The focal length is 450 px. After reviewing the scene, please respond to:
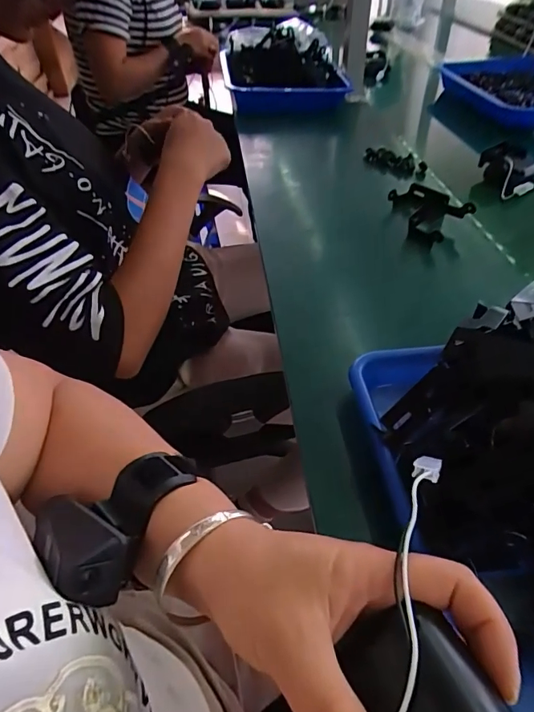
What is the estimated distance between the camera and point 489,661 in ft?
0.543

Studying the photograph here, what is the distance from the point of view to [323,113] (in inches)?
39.46

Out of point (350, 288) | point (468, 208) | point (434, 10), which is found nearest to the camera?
point (468, 208)

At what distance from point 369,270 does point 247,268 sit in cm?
28.9

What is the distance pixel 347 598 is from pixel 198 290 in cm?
64.7

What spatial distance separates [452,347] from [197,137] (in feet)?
1.466

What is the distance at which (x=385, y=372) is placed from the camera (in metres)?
0.396

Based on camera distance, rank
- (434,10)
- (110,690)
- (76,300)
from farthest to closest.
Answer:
(434,10) → (76,300) → (110,690)

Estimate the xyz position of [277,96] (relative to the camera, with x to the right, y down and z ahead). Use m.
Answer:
(0.022, -0.532, 0.930)

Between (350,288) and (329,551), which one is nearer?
(329,551)

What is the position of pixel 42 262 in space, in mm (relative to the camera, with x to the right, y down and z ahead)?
(-230, -96, 464)

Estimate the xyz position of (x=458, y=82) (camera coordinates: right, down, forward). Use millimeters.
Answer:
(422, -602, 1001)

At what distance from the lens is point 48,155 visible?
57.0cm

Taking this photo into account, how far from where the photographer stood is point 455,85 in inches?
39.93

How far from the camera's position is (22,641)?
0.172 m

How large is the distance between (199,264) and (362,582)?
692 mm

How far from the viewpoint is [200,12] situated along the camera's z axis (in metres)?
1.868

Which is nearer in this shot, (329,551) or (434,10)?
(329,551)

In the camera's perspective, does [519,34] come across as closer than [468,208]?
No

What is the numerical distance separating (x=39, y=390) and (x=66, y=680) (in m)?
0.180

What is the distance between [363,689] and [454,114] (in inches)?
49.52

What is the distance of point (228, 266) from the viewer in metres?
1.005

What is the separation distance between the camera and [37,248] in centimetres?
46.4
